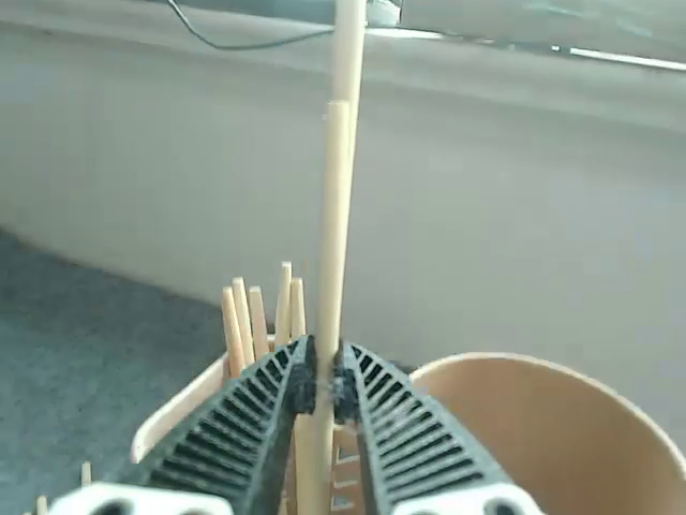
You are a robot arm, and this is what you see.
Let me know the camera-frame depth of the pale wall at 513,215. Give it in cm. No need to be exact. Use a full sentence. The estimated depth of the pale wall at 513,215 from the camera is 35 centimeters.
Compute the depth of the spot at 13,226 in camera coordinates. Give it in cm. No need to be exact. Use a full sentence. From the lens, the spot at 13,226 is about 58 centimeters away.
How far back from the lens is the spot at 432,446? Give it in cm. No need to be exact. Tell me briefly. The depth at the spot at 432,446 is 9 centimeters.
